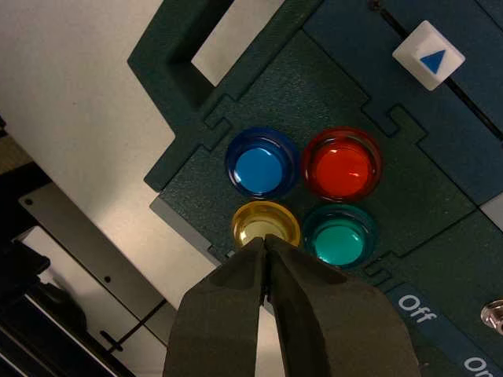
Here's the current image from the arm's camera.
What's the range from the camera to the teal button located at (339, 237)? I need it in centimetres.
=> It's roughly 14.5 cm from the lens.
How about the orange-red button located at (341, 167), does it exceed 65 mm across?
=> No.
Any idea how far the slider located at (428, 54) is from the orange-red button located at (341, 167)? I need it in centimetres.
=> 4.9 cm
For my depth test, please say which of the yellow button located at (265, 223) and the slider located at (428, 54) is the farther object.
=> It's the yellow button.
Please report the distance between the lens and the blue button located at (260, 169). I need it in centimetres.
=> The camera is 14.2 cm from the blue button located at (260, 169).
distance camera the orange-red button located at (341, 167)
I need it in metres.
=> 0.133 m.
